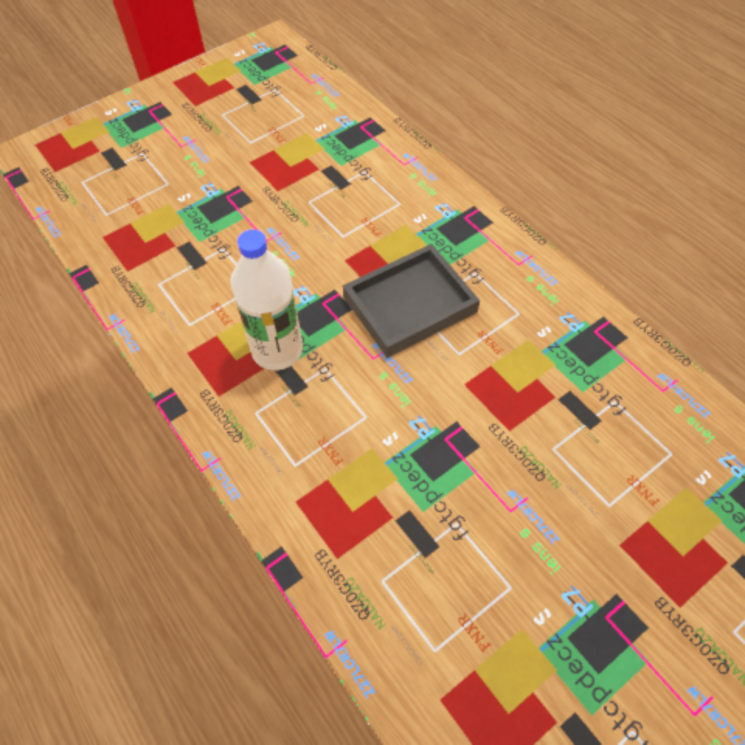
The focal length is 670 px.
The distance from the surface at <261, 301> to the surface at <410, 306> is 24.3 centimetres.
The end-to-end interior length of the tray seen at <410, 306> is 12.8 centimetres.
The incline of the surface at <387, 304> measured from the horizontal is 0 deg.
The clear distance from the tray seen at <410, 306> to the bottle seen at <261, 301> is 8.3 centimetres.
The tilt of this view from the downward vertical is 31 deg.
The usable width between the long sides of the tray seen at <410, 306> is 10.0 centimetres.
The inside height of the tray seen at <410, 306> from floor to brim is 1.8 centimetres.
